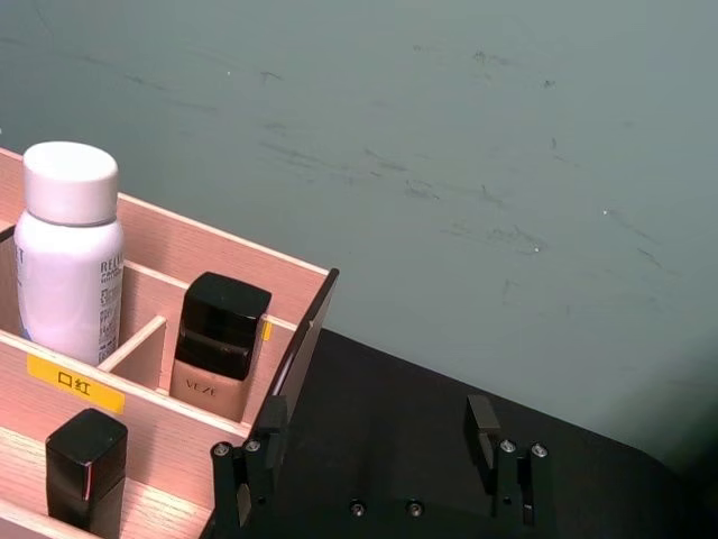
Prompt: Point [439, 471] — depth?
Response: 34.3 cm.

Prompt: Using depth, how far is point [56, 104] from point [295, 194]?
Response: 25.7 cm.

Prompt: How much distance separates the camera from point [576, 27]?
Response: 32.6 cm.

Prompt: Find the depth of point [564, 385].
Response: 45.2 cm.

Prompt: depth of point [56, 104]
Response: 43.5 cm.

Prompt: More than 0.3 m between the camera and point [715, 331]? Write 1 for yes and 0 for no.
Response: 1

